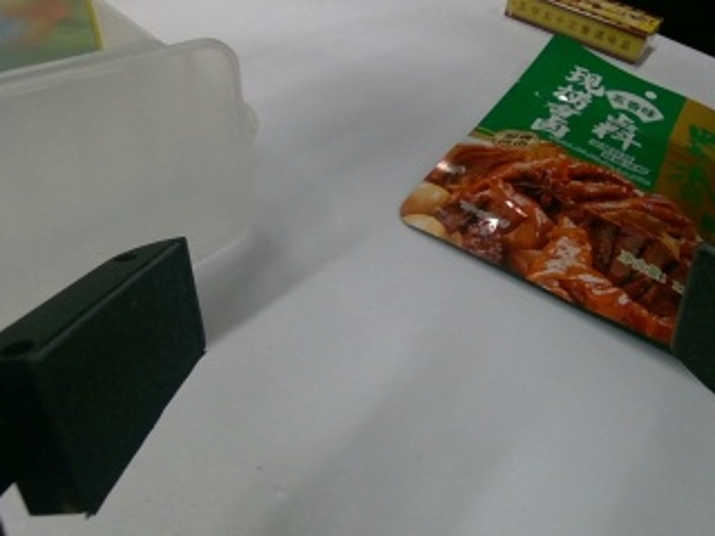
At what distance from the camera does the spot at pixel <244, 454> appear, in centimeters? 15.4 centimeters
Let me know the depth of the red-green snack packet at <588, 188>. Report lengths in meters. 0.237 meters
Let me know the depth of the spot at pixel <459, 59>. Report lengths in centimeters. 34.8 centimeters
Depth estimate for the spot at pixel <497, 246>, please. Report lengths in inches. 8.4 inches
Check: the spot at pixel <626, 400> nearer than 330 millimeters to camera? yes
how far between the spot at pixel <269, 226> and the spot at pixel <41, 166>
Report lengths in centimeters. 10.0 centimeters
